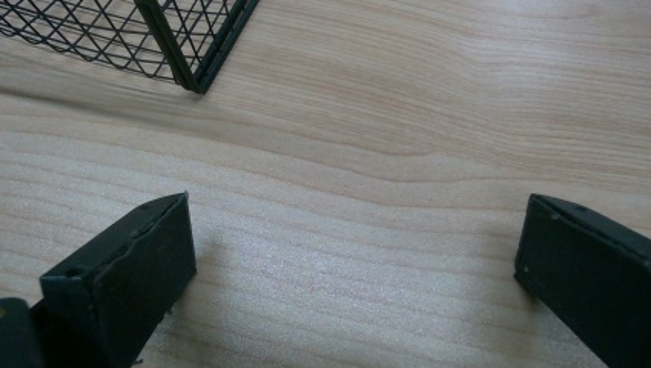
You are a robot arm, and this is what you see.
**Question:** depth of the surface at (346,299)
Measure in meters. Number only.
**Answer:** 0.093

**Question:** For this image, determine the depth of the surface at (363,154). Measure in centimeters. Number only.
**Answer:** 11.3

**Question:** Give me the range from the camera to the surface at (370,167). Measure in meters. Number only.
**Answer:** 0.111

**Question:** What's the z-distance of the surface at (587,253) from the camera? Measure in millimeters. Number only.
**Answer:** 65

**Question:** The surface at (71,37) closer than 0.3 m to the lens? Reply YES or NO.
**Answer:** YES

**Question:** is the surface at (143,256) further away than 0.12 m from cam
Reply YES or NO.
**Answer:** NO

